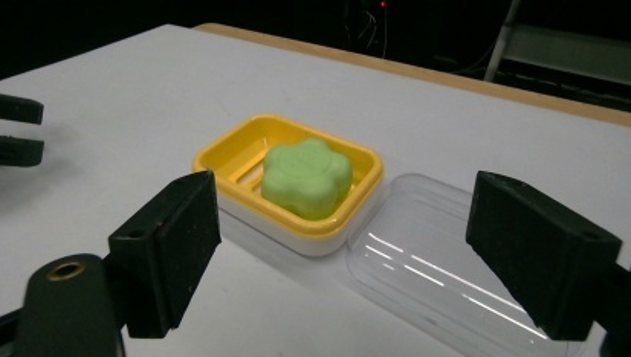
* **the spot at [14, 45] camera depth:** 22.4 inches.
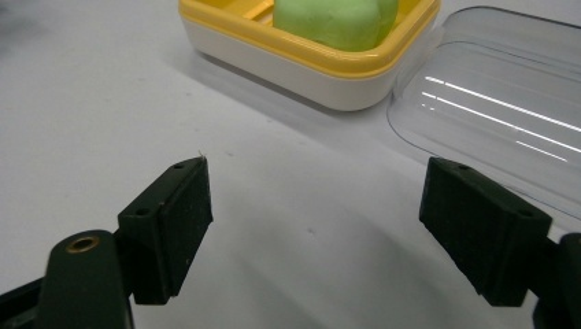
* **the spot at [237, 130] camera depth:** 6.0 inches.
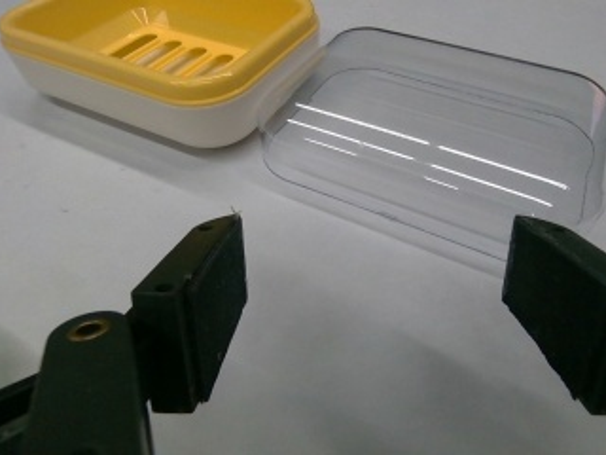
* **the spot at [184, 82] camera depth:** 6.0 inches.
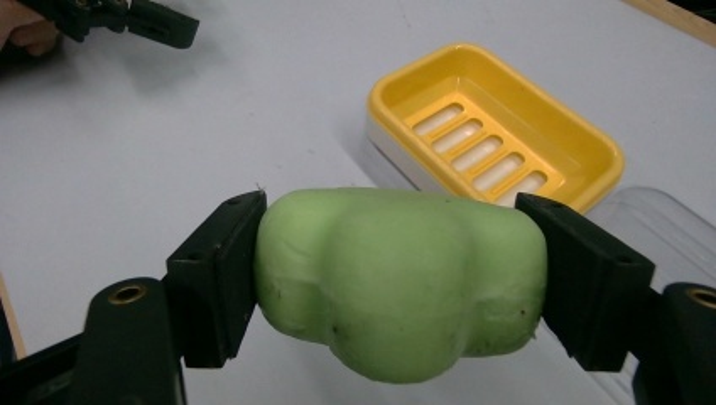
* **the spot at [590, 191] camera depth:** 7.1 inches.
